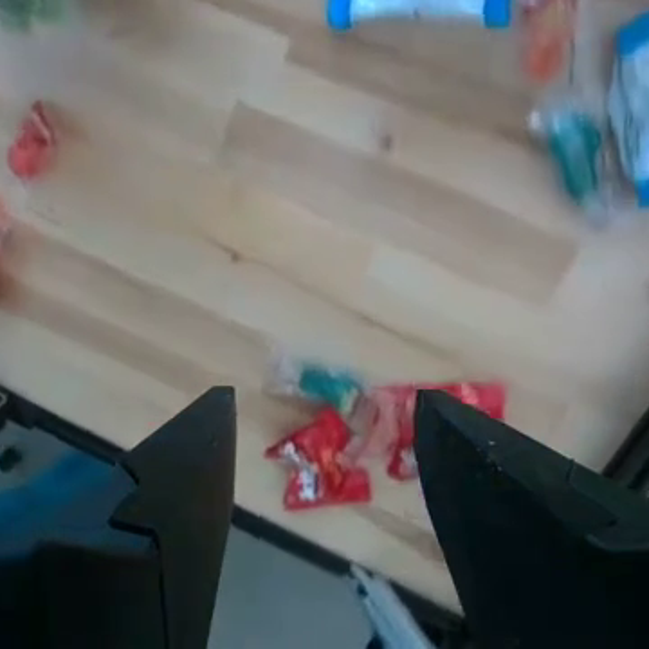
What's the approach distance from the fingertips to the red candy packet at column 327, row 484? Answer: 0.244m
